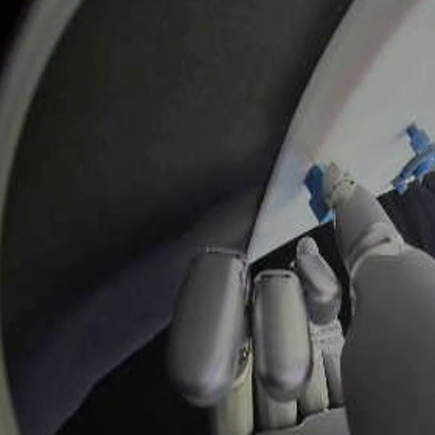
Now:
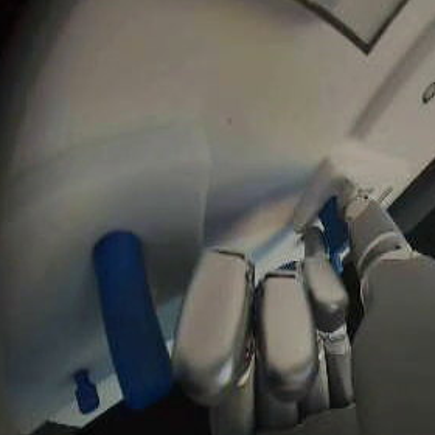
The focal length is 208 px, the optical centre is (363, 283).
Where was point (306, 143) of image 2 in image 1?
out of view
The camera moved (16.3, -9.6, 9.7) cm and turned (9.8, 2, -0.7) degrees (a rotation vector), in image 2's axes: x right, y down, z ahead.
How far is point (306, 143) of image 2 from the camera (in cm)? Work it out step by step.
Match in image 1: out of view, so can't triangulate
Estimated depth ≈ 8.5 cm
